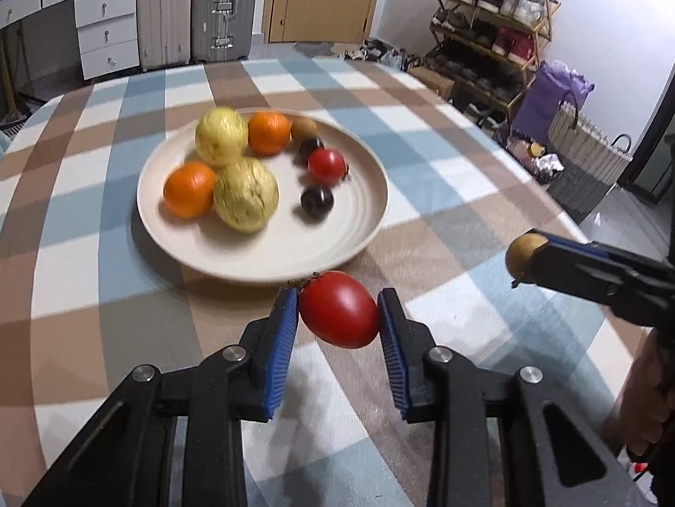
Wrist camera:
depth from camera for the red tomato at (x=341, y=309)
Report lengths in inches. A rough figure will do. It's about 4in away.
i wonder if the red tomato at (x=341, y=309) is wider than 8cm no
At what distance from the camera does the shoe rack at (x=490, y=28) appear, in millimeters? It's roughly 1531mm from the lens.
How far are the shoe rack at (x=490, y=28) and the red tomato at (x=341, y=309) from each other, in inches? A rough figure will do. Approximately 84in.
